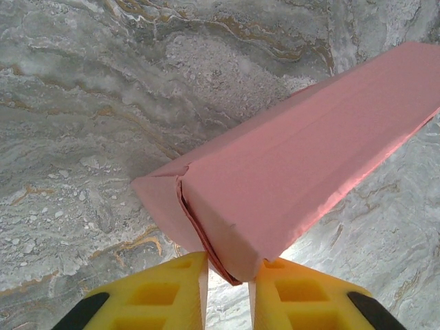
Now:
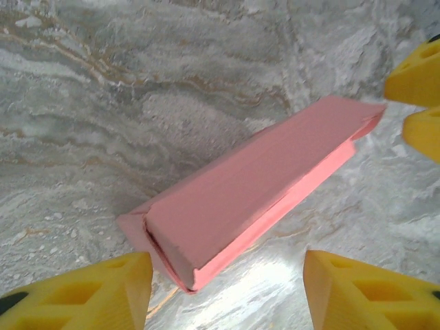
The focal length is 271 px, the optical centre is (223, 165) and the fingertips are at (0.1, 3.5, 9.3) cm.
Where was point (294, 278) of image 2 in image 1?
[323, 259]
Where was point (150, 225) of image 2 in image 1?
[187, 191]
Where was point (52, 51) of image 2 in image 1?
out of view
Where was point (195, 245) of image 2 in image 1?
[259, 224]
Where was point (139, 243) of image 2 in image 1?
[162, 213]
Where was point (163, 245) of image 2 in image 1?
[204, 219]
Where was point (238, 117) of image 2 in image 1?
[276, 72]
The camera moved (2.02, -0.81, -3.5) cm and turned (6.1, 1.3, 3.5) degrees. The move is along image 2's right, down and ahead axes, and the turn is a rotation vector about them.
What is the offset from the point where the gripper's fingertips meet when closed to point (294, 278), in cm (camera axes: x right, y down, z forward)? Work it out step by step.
Match in image 1: (323, 259)
Lens distortion: small
Corrected for the turn = (323, 259) rotated by (-6.1, -1.3, -3.5) degrees = (327, 285)
Shift in x = 327 - 294 = 33 px
Pixels from centre = 327 - 223 = 104 px
Depth = (focal length * move right - pixels from centre * move ahead) / shift = (271 * 2.02 - 104 * (-3.5)) / 33 = (547.42 - (-364)) / 33 = 911.42 / 33 = 27.6 cm
Right of the camera = (x - centre x) * depth / focal length = (294 - 223) * 27.6 / 271 = 7.2 cm
Down from the camera = (y - centre y) * depth / focal length = (278 - 165) * 27.6 / 271 = 11.5 cm
Offset = (right, down, depth) - fingertips = (7.2, 11.5, 27.6) - (0.1, 3.5, 9.3) = (7.1, 8.0, 18.3) cm
Would closing now pinch that exact spot? no
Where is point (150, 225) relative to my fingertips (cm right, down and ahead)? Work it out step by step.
Match in image 1: (187, 191)
Lens distortion: small
Corrected for the turn = (187, 191) rotated by (-6.1, -1.3, -3.5) degrees = (183, 223)
Shift in x = 183 - 150 = 33 px
Pixels from centre = 183 - 223 = -40 px
Depth = (focal length * move right - pixels from centre * move ahead) / shift = (271 * 2.02 - (-40) * (-3.5)) / 33 = (547.42 - 140) / 33 = 407.42 / 33 = 12.3 cm
Right of the camera = (x - centre x) * depth / focal length = (150 - 223) * 12.3 / 271 = -3.3 cm
Down from the camera = (y - centre y) * depth / focal length = (225 - 165) * 12.3 / 271 = 2.7 cm
Offset = (right, down, depth) - fingertips = (-3.3, 2.7, 12.3) - (0.1, 3.5, 9.3) = (-3.4, -0.8, 3.0) cm
Would closing now pinch that exact spot? no
